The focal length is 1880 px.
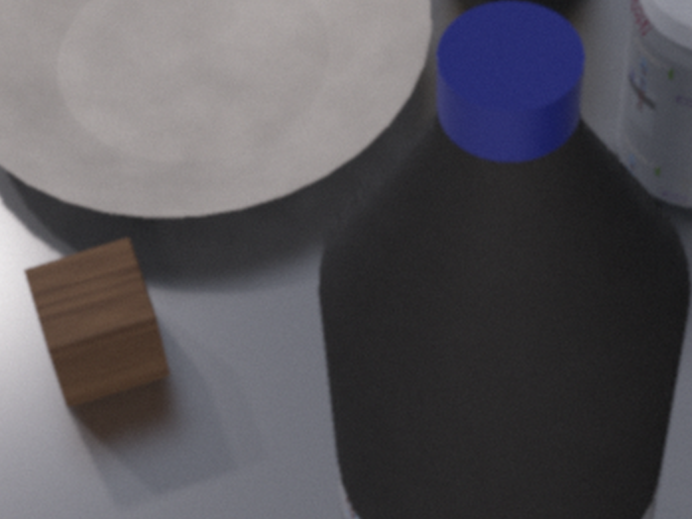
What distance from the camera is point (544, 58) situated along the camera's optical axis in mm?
379

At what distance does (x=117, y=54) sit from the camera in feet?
2.624

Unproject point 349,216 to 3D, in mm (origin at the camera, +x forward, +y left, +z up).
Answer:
(440, -1, 10)

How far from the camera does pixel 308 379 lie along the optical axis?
70.5cm

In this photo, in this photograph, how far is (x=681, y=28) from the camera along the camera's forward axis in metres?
0.664

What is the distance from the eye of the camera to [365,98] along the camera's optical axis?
76.4 cm

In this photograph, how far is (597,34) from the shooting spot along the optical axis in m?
0.798

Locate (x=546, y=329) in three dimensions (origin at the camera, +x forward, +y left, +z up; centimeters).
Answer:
(40.6, -4.3, -1.5)

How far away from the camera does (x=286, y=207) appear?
29.64 inches

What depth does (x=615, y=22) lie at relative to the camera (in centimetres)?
80.2

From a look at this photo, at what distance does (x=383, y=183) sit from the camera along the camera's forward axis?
1.391 ft

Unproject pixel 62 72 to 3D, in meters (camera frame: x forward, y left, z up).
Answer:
(0.796, 0.119, 0.079)
